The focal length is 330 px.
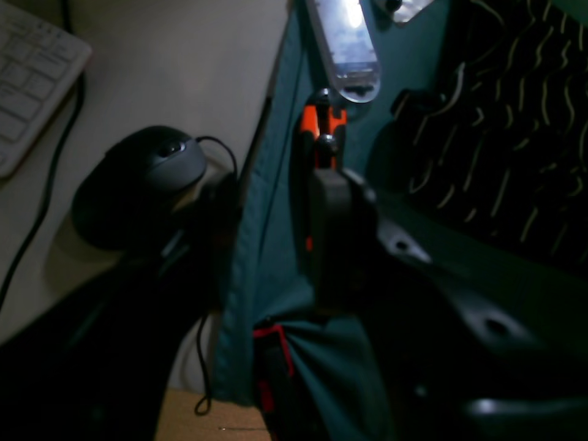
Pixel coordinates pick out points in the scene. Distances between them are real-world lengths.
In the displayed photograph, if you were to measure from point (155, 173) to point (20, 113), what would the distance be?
115mm

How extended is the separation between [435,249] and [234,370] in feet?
0.64

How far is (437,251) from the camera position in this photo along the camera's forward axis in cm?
29.5

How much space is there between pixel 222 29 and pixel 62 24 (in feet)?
0.45

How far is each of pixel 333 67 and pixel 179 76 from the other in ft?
0.45

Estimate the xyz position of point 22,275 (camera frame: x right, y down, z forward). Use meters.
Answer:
(-0.194, 0.040, 0.228)

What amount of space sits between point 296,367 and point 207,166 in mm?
172

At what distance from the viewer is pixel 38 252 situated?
0.23 m

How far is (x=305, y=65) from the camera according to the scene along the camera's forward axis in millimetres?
314

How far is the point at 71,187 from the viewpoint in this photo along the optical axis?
24.8cm

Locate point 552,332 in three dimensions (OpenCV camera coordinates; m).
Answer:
(0.227, 0.098, 0.297)

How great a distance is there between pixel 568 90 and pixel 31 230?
50.9cm

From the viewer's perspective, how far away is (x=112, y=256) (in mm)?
244

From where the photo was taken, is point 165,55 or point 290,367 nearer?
point 290,367

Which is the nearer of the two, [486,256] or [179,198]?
[179,198]

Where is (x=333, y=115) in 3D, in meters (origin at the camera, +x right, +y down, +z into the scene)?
(0.034, -0.091, 0.290)

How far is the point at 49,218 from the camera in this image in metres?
0.24

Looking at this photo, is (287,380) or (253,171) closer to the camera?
(287,380)

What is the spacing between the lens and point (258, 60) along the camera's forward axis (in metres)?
0.31

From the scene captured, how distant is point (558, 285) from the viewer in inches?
12.14

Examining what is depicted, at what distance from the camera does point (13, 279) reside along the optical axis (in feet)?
0.74
